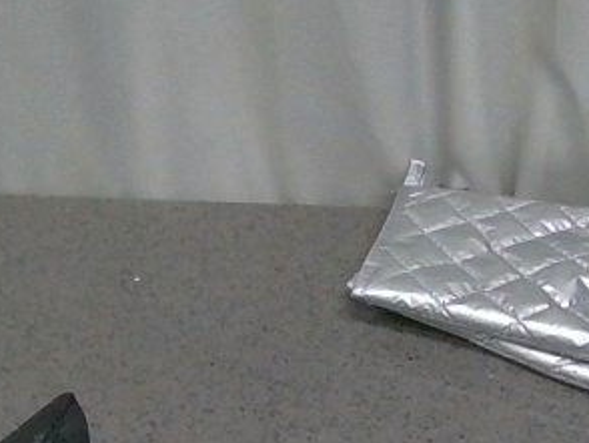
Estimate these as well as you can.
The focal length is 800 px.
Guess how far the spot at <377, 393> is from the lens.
about 46.9 centimeters
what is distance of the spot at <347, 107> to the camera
about 61.2 centimeters
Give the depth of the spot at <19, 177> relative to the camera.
about 67.2 centimeters
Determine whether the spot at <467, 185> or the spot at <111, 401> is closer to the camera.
the spot at <111, 401>
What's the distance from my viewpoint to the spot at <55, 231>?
about 62.4 centimeters
